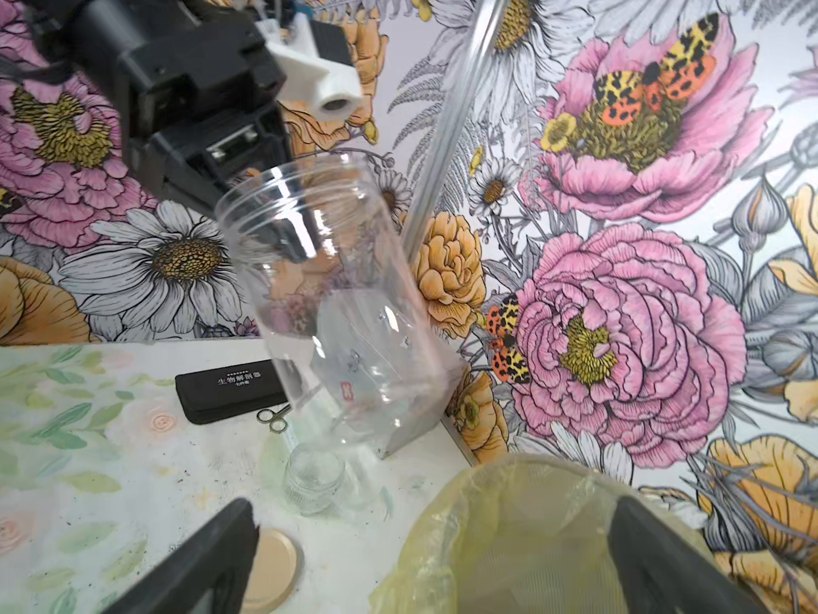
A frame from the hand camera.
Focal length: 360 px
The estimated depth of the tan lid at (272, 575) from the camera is forty-one centimetres.
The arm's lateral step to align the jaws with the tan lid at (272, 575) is nineteen centimetres to the left.
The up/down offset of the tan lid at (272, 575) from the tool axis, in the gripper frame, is thirty-five centimetres down.
